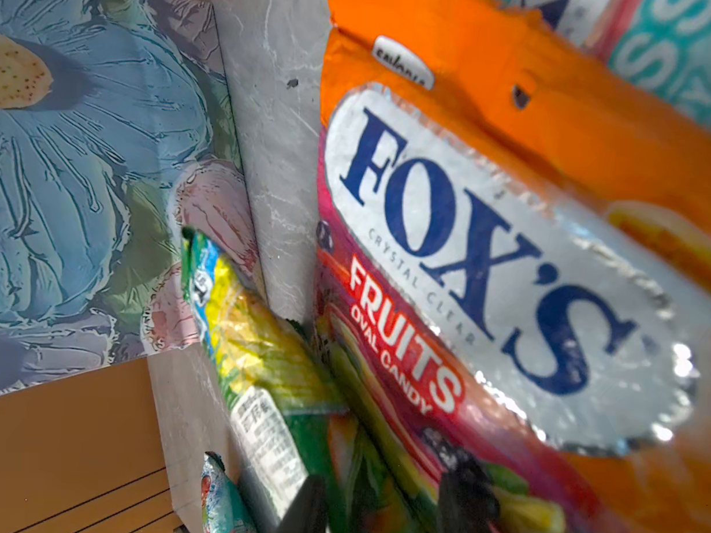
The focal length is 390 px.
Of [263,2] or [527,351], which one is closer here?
[527,351]

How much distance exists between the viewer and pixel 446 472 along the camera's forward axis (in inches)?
3.56

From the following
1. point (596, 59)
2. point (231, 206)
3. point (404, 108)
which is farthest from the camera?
point (231, 206)

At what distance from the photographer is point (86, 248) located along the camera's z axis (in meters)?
0.195

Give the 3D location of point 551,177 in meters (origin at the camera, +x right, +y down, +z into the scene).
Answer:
(0.033, -0.014, 0.064)

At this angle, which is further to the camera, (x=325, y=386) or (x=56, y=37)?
(x=56, y=37)

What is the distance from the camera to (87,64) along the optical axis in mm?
206

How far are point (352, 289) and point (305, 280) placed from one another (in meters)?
0.111

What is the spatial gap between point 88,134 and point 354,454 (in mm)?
186

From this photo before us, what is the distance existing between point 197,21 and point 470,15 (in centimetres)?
24.9

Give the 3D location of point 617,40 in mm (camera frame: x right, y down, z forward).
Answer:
(44, -35, 62)

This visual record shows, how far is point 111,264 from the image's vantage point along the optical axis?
0.202 meters

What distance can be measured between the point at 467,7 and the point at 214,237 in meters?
0.194

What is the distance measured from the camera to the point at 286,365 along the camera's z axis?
12.9 cm

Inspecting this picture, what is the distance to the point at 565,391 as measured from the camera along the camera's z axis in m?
0.064

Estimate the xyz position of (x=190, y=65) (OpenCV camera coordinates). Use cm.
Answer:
(-10.0, -11.5, 24.9)

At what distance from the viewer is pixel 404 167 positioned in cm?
8.7

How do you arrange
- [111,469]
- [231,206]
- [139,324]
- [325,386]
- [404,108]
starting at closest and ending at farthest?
[404,108] → [325,386] → [139,324] → [231,206] → [111,469]

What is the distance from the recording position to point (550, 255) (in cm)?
6.3

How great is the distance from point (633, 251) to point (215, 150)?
9.40 inches

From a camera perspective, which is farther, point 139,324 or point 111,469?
point 111,469

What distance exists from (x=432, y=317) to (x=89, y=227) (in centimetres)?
18.3

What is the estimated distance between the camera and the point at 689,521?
0.056m
